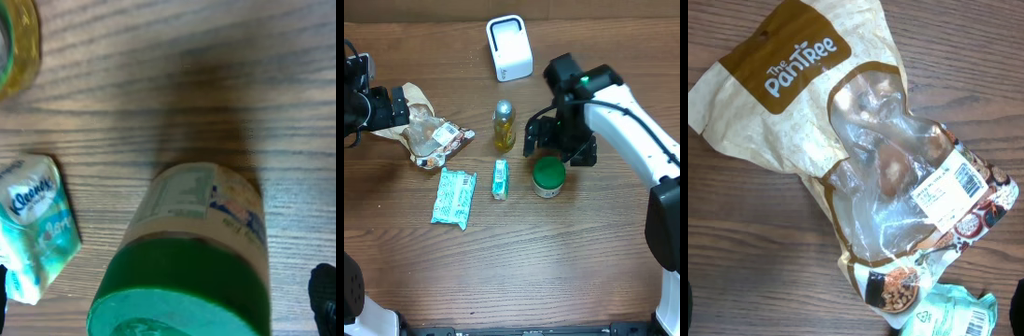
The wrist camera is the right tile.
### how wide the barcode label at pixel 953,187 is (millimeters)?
47 mm

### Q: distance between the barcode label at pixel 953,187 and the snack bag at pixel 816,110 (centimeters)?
10.8 cm

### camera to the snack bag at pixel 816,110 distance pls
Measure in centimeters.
20.6 cm

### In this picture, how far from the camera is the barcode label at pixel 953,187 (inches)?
9.2 in

